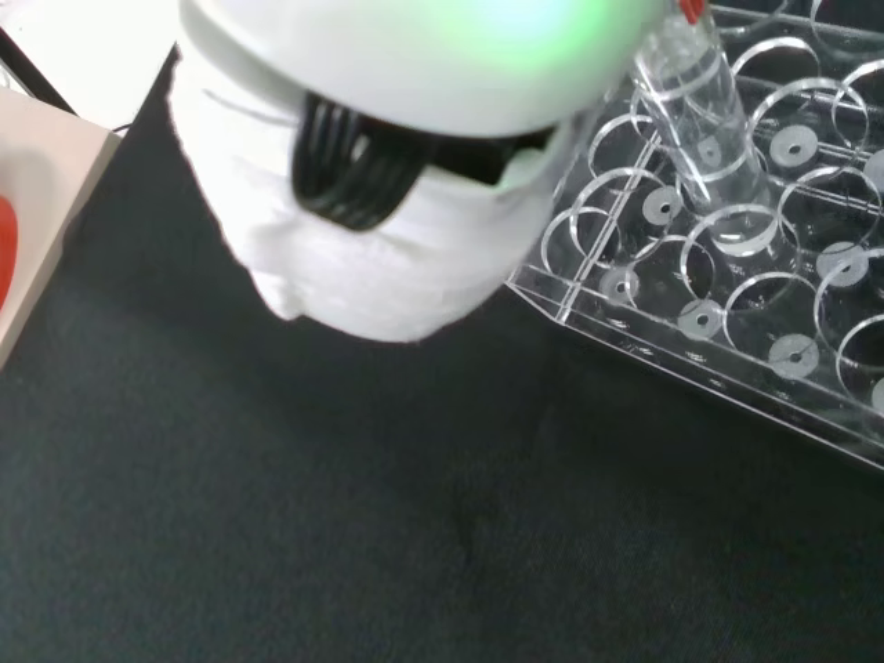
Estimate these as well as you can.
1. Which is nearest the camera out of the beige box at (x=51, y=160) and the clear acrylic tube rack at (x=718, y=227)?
the clear acrylic tube rack
